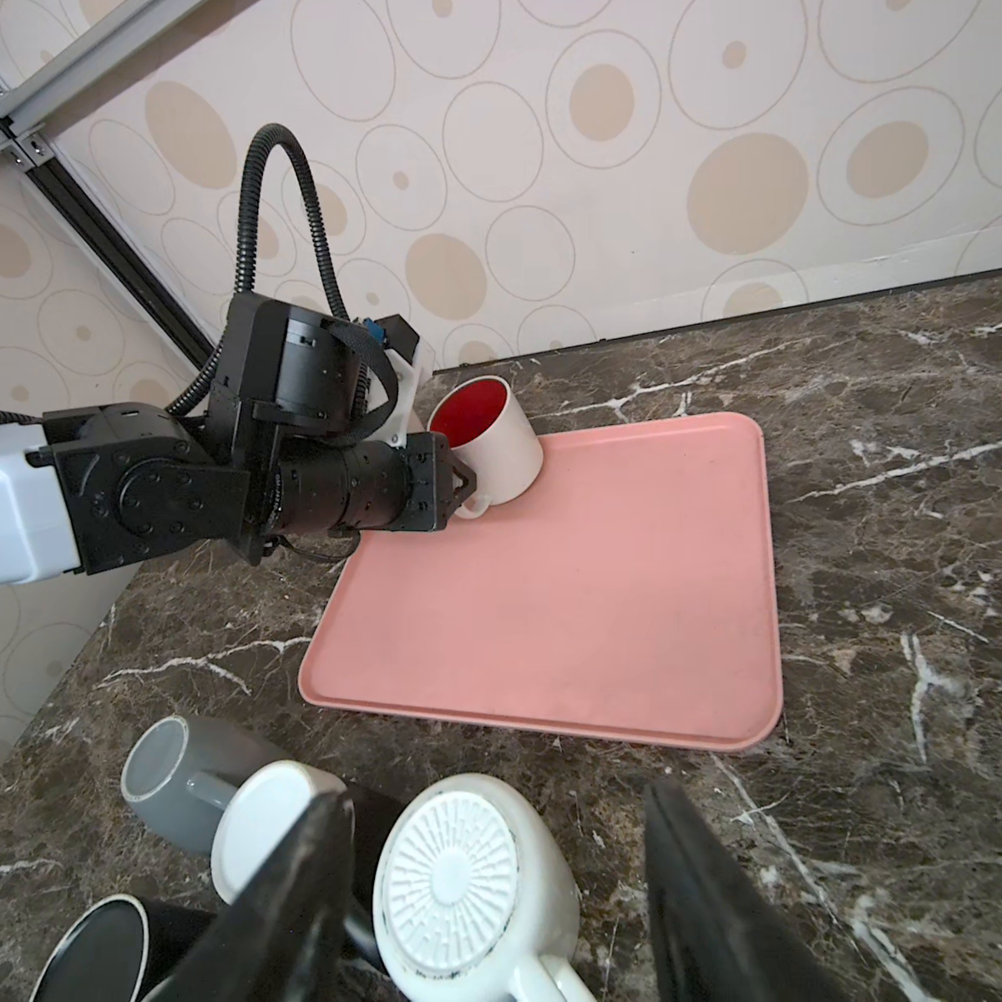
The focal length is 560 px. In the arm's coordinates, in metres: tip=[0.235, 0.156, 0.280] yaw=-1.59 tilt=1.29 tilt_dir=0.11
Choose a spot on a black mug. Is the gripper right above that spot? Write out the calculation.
Black mug: pixel (115, 954)
Spot straight below the gripper: (713, 1000)
Gap right in the picture ≈ -0.296 m
Gap up in the picture ≈ 0.021 m
Picture right, in the arm's axes = (cos(yaw), sin(yaw)) = (cos(-1.59), sin(-1.59)) = (-0.019, -1.000)
Picture up, in the arm's axes = (-sin(yaw), cos(yaw)) = (1.000, -0.019)
Move = gap right × picture right + gap up × picture up = -0.296 × (-0.019, -1.000) + 0.021 × (1.000, -0.019) = (0.027, 0.296) m
Goal = tip + move = (0.235, 0.156) + (0.027, 0.296) = (0.262, 0.452) m
Distance to move = √(0.027² + 0.296²) = 0.297 m
Lined up (within 0.02 m)? 0.297 ≥ 0.02, so no
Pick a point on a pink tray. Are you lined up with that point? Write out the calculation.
Pink tray: pixel (583, 614)
Spot straight below the gripper: (713, 1000)
Gap right in the picture ≈ -0.037 m
Gap up in the picture ≈ 0.211 m
Picture right, in the arm's axes = (cos(yaw), sin(yaw)) = (cos(-1.59), sin(-1.59)) = (-0.019, -1.000)
Picture up, in the arm's axes = (-sin(yaw), cos(yaw)) = (1.000, -0.019)
Move = gap right × picture right + gap up × picture up = -0.037 × (-0.019, -1.000) + 0.211 × (1.000, -0.019) = (0.212, 0.033) m
Goal = tip + move = (0.235, 0.156) + (0.212, 0.033) = (0.447, 0.189) m
Distance to move = √(0.212² + 0.033²) = 0.215 m
Lined up (within 0.02 m)? 0.215 ≥ 0.02, so no
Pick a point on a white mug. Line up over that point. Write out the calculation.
White mug: pixel (510, 468)
Spot straight below the gripper: (713, 1000)
Gap right in the picture ≈ -0.076 m
Gap up in the picture ≈ 0.340 m
Picture right, in the arm's axes = (cos(yaw), sin(yaw)) = (cos(-1.59), sin(-1.59)) = (-0.019, -1.000)
Picture up, in the arm's axes = (-sin(yaw), cos(yaw)) = (1.000, -0.019)
Move = gap right × picture right + gap up × picture up = -0.076 × (-0.019, -1.000) + 0.340 × (1.000, -0.019) = (0.341, 0.070) m
Goal = tip + move = (0.235, 0.156) + (0.341, 0.070) = (0.576, 0.226) m
Distance to move = √(0.341² + 0.070²) = 0.348 m
Already lined up (within 0.02 m)? 0.348 ≥ 0.02, so no
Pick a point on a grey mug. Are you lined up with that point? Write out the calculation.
Grey mug: pixel (193, 760)
Spot straight below the gripper: (713, 1000)
Gap right in the picture ≈ -0.282 m
Gap up in the picture ≈ 0.115 m
Picture right, in the arm's axes = (cos(yaw), sin(yaw)) = (cos(-1.59), sin(-1.59)) = (-0.019, -1.000)
Picture up, in the arm's axes = (-sin(yaw), cos(yaw)) = (1.000, -0.019)
Move = gap right × picture right + gap up × picture up = -0.282 × (-0.019, -1.000) + 0.115 × (1.000, -0.019) = (0.120, 0.280) m
Goal = tip + move = (0.235, 0.156) + (0.120, 0.280) = (0.355, 0.436) m
Distance to move = √(0.120² + 0.280²) = 0.305 m
Lined up (within 0.02 m)? 0.305 ≥ 0.02, so no
